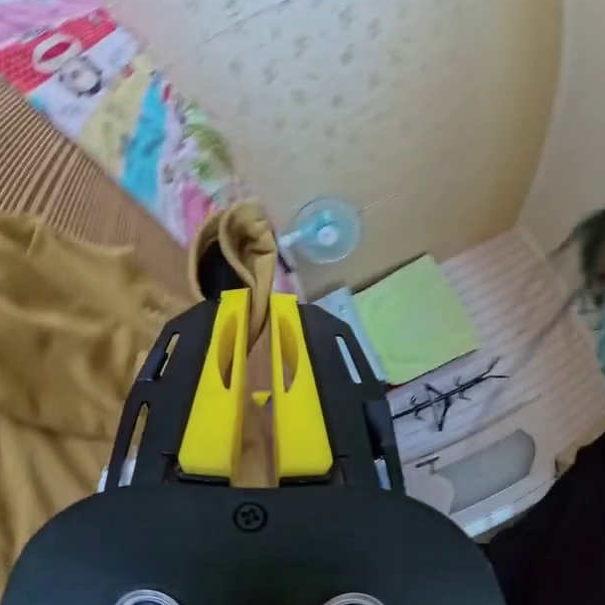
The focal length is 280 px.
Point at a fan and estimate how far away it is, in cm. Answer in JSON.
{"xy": [327, 227], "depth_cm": 150.3}
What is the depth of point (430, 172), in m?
1.693
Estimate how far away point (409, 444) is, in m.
2.208
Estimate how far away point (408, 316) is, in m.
2.411
